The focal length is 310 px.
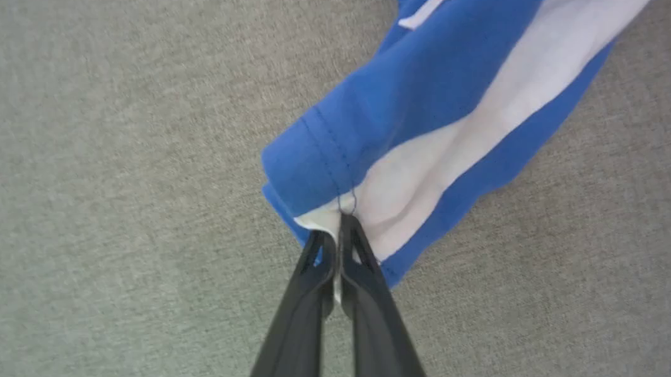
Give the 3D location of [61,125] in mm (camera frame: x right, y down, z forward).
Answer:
(-125, -29, 140)

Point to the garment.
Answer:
(452, 99)

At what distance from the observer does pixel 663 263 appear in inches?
4.54

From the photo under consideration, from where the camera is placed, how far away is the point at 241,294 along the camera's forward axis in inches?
4.96

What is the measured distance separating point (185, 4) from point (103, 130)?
6.7cm

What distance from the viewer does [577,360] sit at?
0.119 meters

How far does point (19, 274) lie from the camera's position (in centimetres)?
13.9

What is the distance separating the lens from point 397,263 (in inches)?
4.22

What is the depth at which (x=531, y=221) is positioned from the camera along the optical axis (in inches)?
4.62

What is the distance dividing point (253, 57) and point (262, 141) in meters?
0.037

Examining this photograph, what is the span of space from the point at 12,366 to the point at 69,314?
41mm

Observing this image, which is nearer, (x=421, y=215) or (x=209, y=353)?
(x=421, y=215)

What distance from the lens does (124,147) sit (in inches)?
5.31

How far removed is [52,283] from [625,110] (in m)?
0.251

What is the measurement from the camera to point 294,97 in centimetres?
12.6

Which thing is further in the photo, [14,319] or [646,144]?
[14,319]

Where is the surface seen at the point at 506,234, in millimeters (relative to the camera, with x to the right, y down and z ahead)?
(66, 18, 118)
